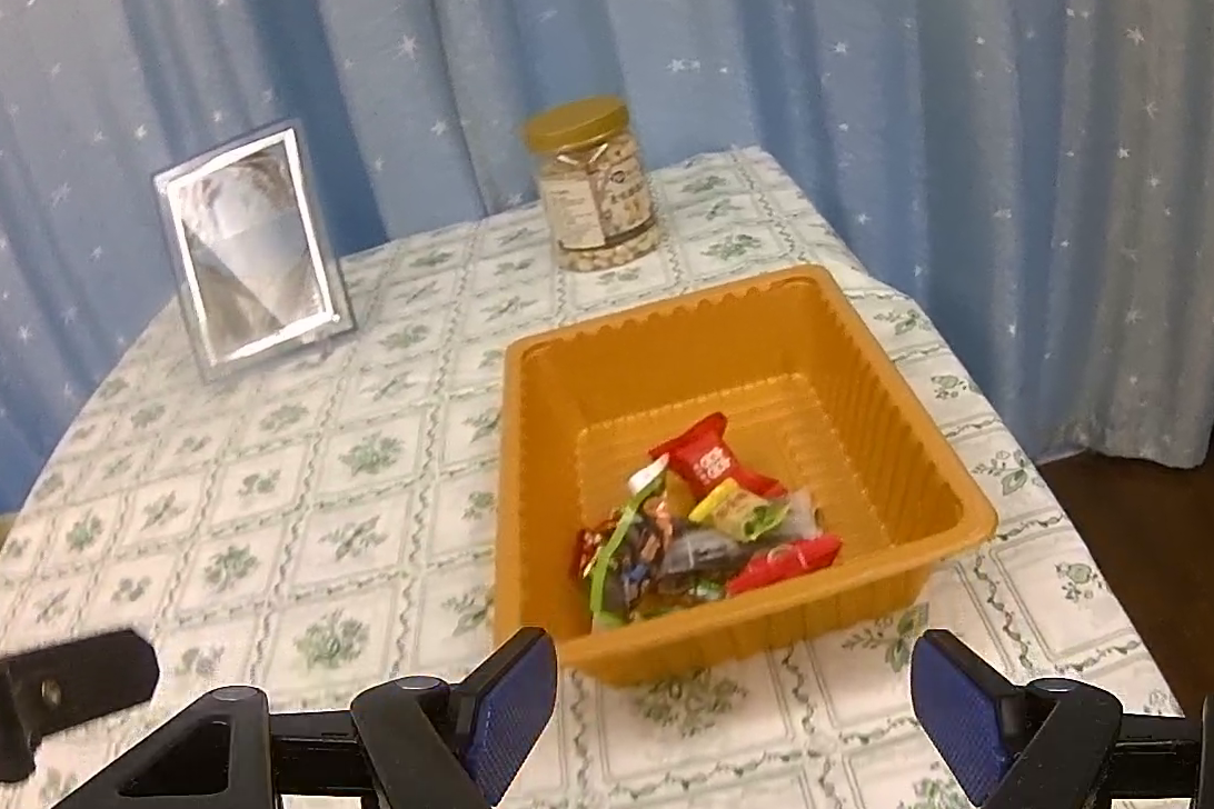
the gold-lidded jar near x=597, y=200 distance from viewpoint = 0.70 m
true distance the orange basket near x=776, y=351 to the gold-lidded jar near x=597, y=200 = 0.26 m
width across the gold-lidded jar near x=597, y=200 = 0.10 m
